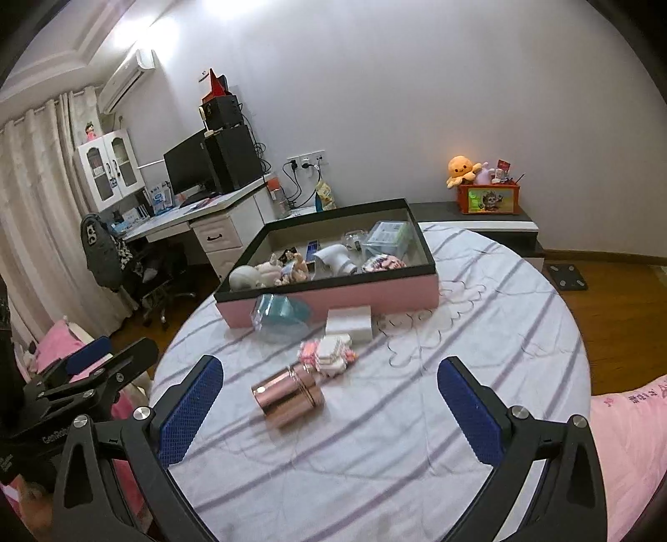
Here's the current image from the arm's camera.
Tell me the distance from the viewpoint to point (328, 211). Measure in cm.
47.0
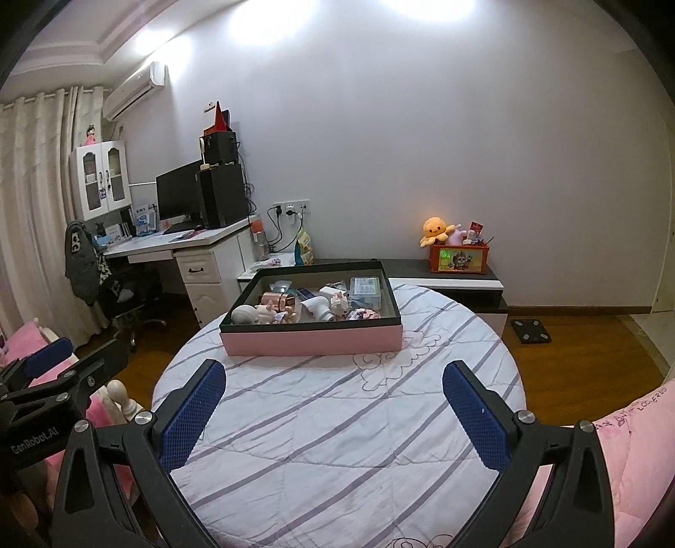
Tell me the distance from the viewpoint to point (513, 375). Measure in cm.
28.4
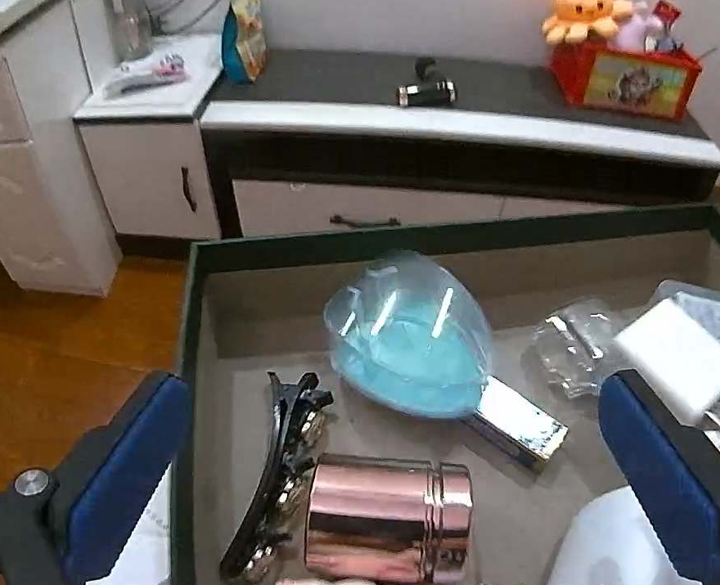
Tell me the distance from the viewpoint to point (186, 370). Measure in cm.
17.6
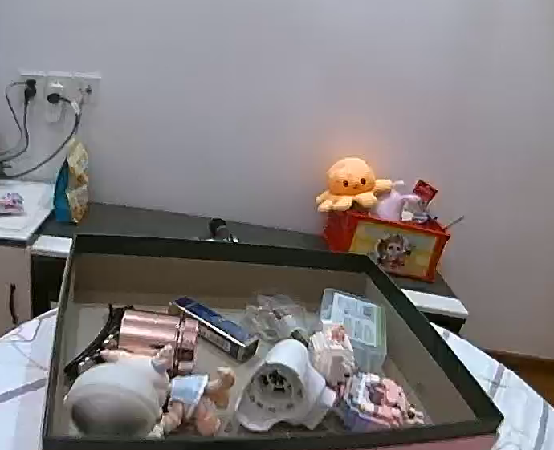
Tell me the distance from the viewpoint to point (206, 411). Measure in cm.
28.3
